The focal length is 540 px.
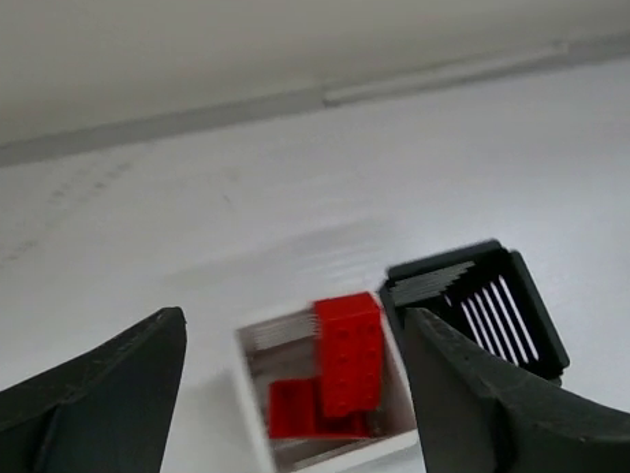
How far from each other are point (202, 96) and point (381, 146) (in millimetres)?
152

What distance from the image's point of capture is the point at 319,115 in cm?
44.8

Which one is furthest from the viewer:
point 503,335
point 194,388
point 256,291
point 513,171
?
point 513,171

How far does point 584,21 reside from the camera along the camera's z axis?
487mm

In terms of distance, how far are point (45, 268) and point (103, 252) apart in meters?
0.041

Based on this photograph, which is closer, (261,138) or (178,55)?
(178,55)

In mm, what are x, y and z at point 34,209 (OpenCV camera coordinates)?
(-210, -20, 397)

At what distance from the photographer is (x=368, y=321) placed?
26.8 centimetres

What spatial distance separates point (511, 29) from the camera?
1.537 ft

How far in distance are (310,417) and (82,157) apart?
27.1 cm

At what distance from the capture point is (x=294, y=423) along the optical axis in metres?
0.288

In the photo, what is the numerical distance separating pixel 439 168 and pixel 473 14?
12.8cm

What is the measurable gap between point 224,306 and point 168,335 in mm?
249

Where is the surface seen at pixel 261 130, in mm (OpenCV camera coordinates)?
(-43, -86, 438)

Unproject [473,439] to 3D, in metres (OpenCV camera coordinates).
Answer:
(0.026, 0.033, 0.085)

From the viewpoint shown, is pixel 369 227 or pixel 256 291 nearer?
pixel 256 291

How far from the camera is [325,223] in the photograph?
1.351ft

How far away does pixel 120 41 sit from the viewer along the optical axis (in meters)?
0.369

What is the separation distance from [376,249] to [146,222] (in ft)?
0.571

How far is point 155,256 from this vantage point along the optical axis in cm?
39.1

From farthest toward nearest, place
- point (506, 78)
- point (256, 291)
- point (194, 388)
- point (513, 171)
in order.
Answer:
1. point (506, 78)
2. point (513, 171)
3. point (256, 291)
4. point (194, 388)

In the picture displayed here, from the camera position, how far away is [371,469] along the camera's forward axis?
34.8 centimetres

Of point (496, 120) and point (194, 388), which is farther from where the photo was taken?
point (496, 120)
